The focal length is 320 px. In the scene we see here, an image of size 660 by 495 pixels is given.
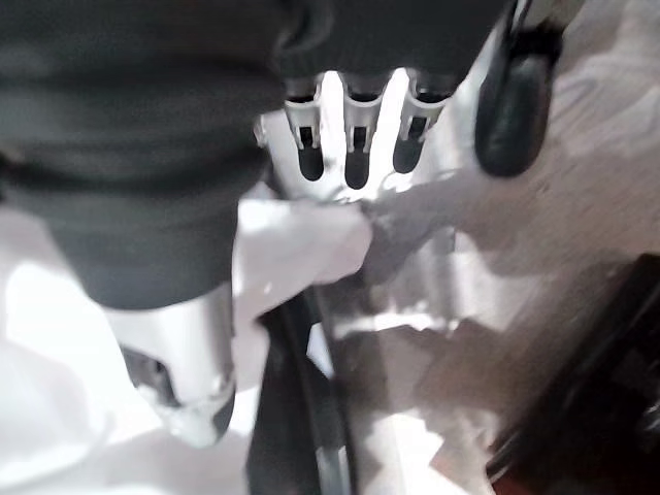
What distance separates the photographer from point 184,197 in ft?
0.204

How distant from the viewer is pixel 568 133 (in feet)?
1.202

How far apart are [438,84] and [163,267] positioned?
0.087m

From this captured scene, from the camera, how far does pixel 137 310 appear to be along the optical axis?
0.286 ft

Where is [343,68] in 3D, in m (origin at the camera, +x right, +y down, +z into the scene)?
(0.007, -0.043, 0.073)

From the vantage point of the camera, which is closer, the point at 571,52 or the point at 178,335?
the point at 178,335

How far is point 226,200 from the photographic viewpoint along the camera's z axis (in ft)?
0.222

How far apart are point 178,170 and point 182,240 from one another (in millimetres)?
17

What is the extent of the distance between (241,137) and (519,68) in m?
0.419

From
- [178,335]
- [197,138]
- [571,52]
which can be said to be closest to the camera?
[197,138]

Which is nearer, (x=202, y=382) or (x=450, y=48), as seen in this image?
(x=450, y=48)

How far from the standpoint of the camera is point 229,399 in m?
0.122

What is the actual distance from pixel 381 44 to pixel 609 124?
0.431 meters

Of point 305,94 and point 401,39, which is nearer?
point 401,39

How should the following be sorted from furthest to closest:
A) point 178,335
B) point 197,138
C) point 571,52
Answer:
1. point 571,52
2. point 178,335
3. point 197,138

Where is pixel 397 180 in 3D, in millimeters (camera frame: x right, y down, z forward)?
(113, -112, 442)

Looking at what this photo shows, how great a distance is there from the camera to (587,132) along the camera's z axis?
1.178 ft

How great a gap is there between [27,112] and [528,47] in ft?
1.513

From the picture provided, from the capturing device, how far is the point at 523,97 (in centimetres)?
35.9

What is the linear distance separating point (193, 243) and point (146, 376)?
0.202ft

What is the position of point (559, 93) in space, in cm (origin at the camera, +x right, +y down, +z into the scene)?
(27.6, -19.2, 36.7)

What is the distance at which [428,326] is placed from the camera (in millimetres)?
460

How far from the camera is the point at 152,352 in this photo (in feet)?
0.332
